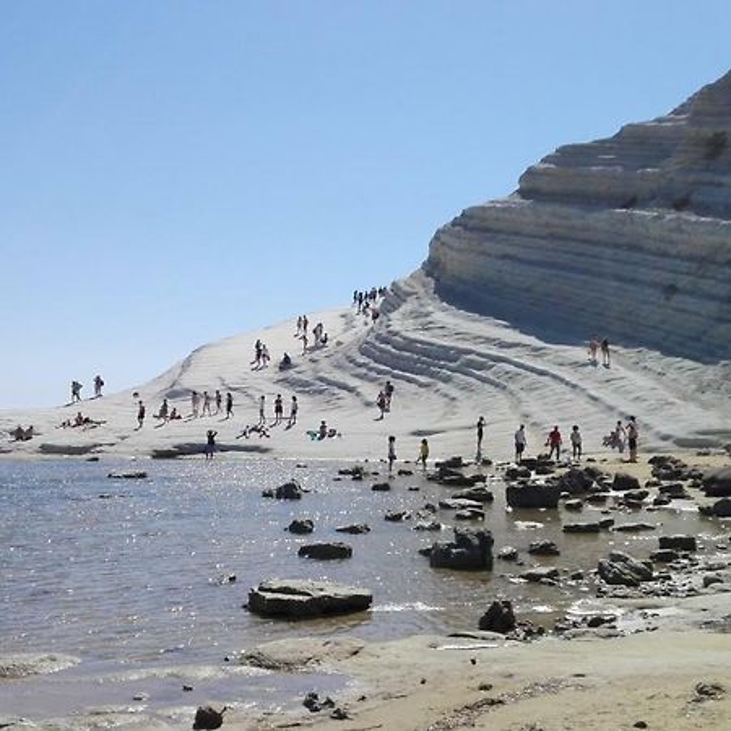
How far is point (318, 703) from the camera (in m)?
11.15
